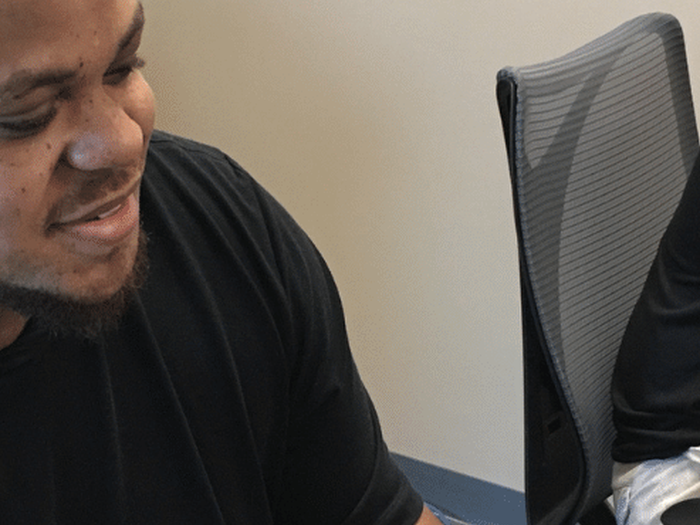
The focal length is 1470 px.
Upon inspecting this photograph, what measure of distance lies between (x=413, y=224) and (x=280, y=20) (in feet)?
1.52

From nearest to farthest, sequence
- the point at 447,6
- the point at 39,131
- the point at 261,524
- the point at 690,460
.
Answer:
the point at 39,131, the point at 261,524, the point at 690,460, the point at 447,6

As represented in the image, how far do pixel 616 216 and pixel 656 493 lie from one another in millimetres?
320

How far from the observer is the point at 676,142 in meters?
1.79

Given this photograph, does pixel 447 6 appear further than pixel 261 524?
Yes

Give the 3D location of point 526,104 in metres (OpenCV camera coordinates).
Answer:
(0.19, -0.17, 1.53)

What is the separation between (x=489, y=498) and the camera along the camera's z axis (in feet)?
9.18

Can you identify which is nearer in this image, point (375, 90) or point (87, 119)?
point (87, 119)

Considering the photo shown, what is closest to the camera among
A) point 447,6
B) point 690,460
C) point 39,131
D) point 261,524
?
point 39,131

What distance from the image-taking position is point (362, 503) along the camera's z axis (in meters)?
1.20

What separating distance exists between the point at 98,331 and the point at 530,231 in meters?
0.70

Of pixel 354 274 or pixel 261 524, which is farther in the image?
pixel 354 274

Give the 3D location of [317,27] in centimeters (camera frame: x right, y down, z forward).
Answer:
(-6, -44, 273)

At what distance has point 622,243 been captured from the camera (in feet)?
5.64

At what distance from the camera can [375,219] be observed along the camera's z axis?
2.79 meters

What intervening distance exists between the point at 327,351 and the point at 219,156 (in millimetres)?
185

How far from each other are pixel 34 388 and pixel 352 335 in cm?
193

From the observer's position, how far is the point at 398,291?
282 centimetres

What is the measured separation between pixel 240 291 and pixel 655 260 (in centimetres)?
73

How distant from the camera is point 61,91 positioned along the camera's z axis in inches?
34.7

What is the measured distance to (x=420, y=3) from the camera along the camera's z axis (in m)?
2.57

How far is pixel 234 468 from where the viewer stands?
1.13 m

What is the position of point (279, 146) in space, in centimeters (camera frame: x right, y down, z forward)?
(-14, -23, 290)
